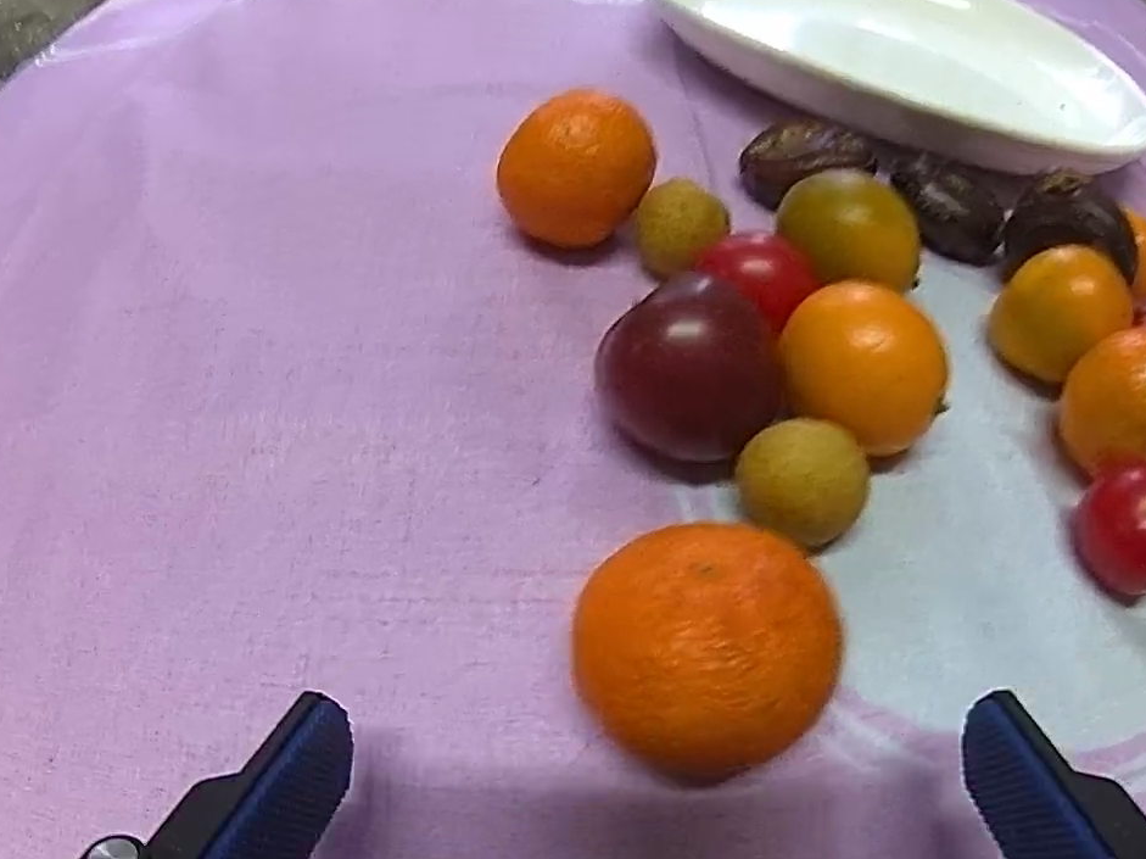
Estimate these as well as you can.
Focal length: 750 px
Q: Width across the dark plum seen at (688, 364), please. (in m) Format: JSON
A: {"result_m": 0.038}
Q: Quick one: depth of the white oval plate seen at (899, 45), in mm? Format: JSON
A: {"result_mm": 321}
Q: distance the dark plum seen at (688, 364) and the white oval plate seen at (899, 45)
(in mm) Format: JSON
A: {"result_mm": 297}
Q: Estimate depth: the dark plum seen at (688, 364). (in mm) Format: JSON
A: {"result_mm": 142}
